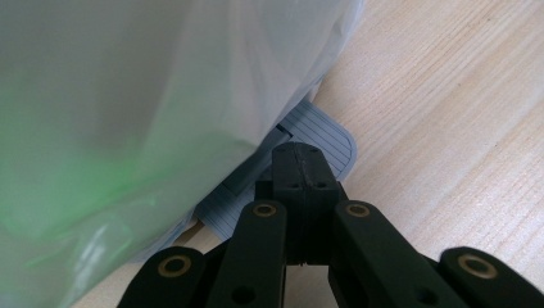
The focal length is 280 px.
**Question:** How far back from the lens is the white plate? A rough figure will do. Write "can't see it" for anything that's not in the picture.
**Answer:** can't see it

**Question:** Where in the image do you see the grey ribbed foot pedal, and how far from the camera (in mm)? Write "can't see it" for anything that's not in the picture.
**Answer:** column 334, row 145, 117 mm

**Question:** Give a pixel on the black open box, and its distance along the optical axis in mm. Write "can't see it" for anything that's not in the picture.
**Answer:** can't see it

